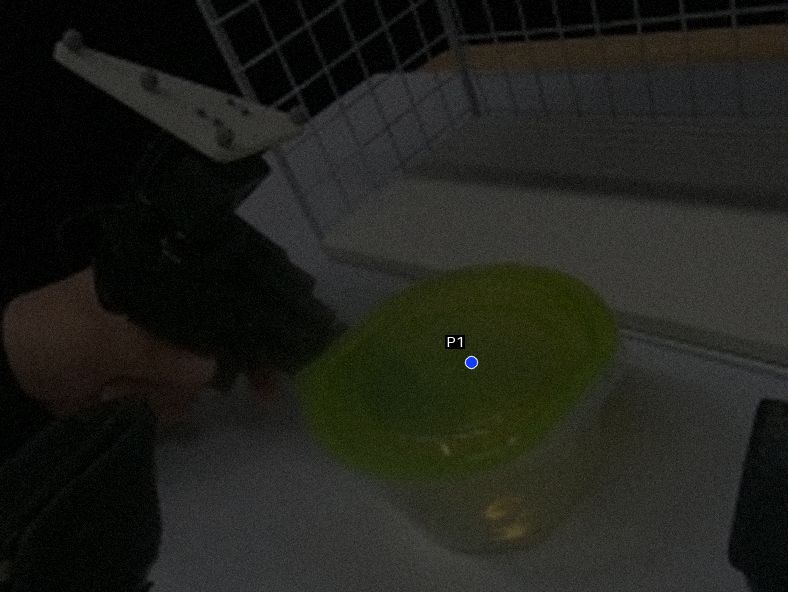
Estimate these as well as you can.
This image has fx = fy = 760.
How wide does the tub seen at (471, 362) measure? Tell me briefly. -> Best guess: 101 mm.
